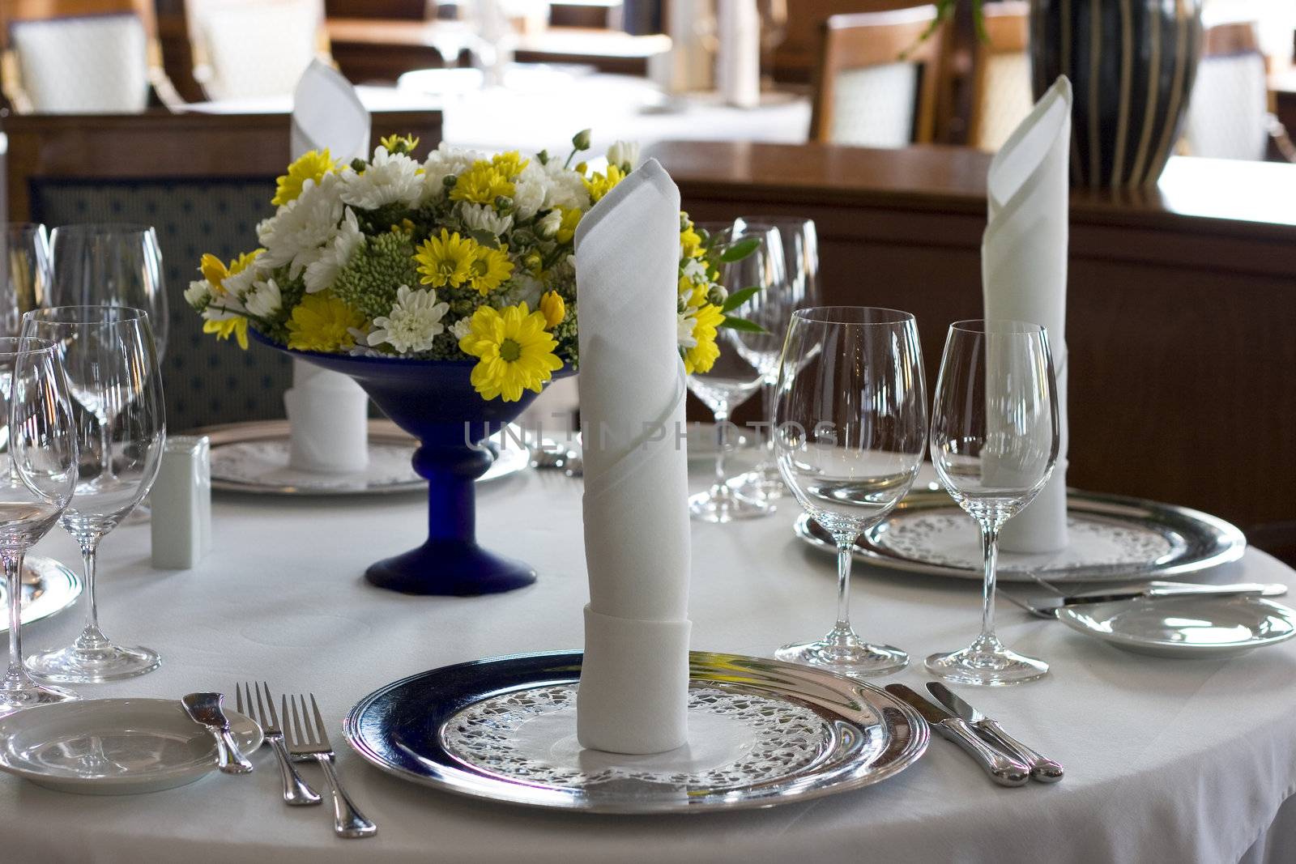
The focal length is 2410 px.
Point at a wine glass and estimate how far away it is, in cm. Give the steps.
Pixel: (120, 466)
Edge pixels: (96, 679), (109, 308)
Span in the image = sqrt((109 - 96)^2 + (679 - 308)^2) = 371 px
Actual span: about 21.8 cm
Depth = focal length * actual span / span in the image = 2410 * 21.8 / 371 = 141.6 cm
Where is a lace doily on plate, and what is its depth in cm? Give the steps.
Pixel: (700, 762)
Edge pixels: (440, 734), (833, 742)
Span in the image = sqrt((833 - 440)^2 + (742 - 734)^2) = 393 px
Actual span: about 21.3 cm
Depth = focal length * actual span / span in the image = 2410 * 21.3 / 393 = 130.6 cm
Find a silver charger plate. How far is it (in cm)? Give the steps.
Pixel: (712, 771)
Edge pixels: (343, 729), (924, 740)
Span in the image = sqrt((924 - 343)^2 + (740 - 729)^2) = 581 px
Actual span: about 31.5 cm
Depth = focal length * actual span / span in the image = 2410 * 31.5 / 581 = 130.7 cm
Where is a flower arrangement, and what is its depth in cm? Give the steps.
Pixel: (445, 261)
Edge pixels: (204, 258), (752, 289)
Span in the image = sqrt((752 - 204)^2 + (289 - 258)^2) = 549 px
Actual span: about 34.7 cm
Depth = focal length * actual span / span in the image = 2410 * 34.7 / 549 = 152.3 cm
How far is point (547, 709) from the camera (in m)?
1.351
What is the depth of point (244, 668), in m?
1.432
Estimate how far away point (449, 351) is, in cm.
151.1
